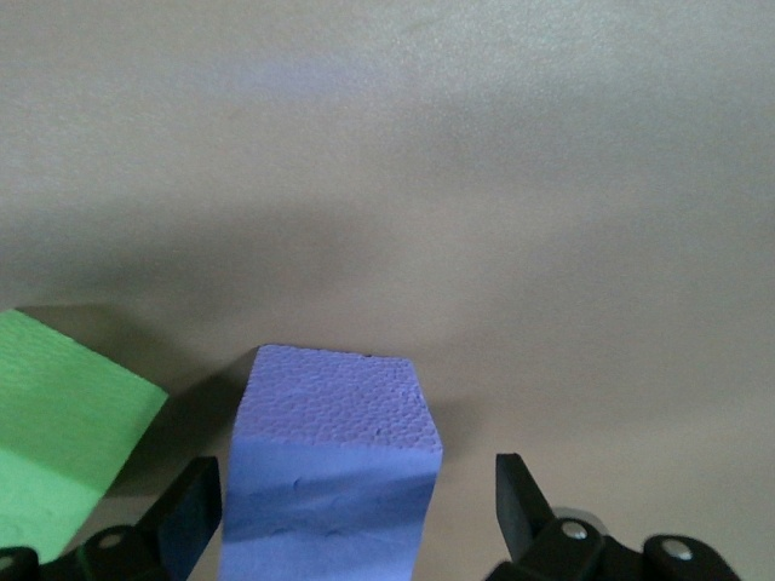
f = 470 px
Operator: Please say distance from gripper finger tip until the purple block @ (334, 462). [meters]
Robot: 0.039
